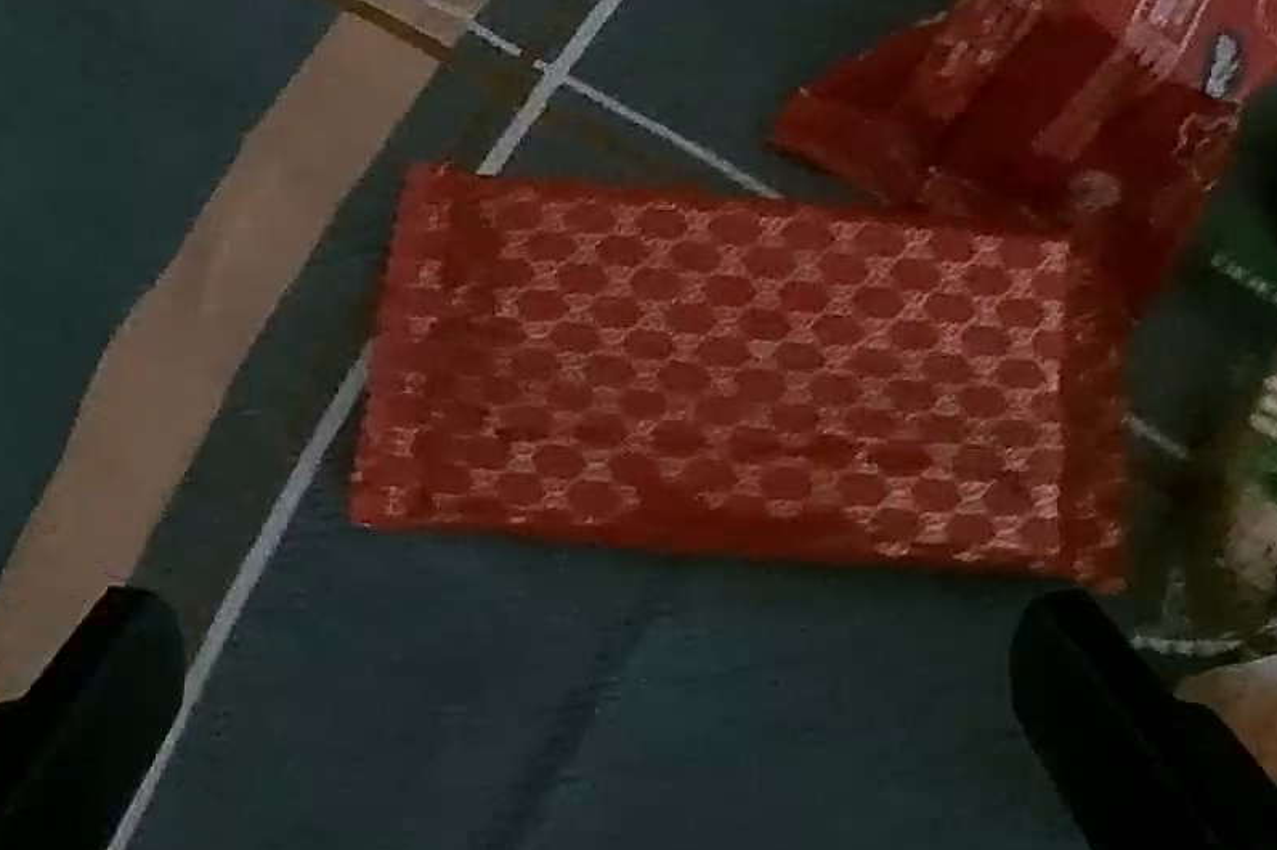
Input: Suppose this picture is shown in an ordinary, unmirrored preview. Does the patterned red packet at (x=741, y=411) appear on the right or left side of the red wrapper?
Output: left
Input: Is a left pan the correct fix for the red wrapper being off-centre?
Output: no
